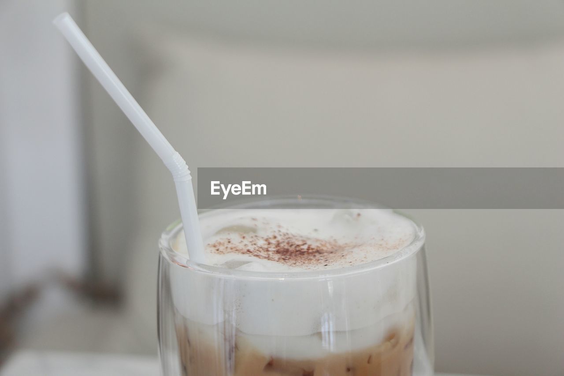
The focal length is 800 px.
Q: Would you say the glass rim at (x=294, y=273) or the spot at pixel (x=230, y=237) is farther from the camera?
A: I think the spot at pixel (x=230, y=237).
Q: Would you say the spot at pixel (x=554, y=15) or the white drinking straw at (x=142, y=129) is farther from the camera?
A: I think the spot at pixel (x=554, y=15).
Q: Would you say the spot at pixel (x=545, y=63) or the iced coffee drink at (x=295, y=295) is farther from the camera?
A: I think the spot at pixel (x=545, y=63).
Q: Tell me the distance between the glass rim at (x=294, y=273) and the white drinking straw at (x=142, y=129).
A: approx 2.5 in
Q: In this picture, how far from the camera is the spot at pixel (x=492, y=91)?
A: It's roughly 13.9 in from the lens.
